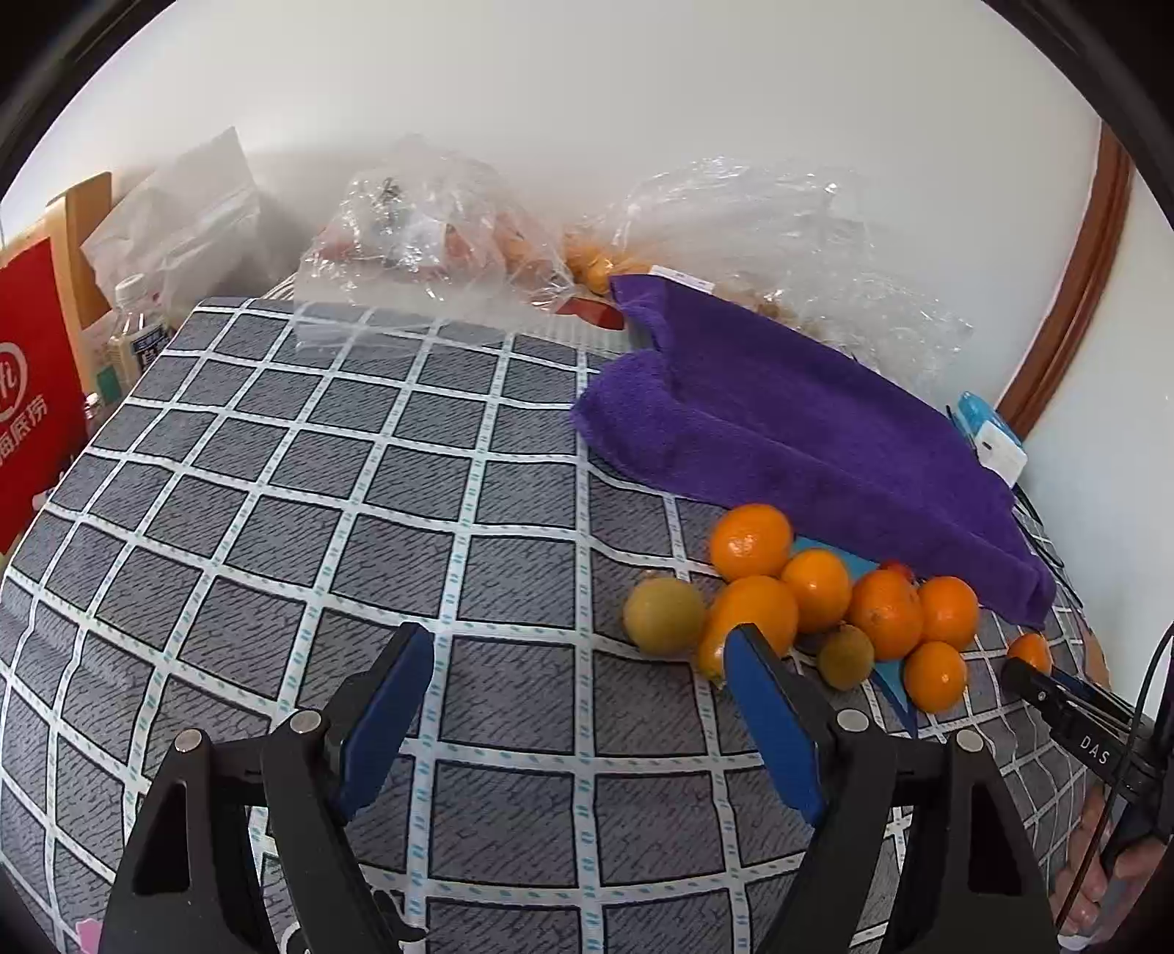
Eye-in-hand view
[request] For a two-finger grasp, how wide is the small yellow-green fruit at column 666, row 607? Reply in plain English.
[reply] That'd be about 2.6 centimetres.
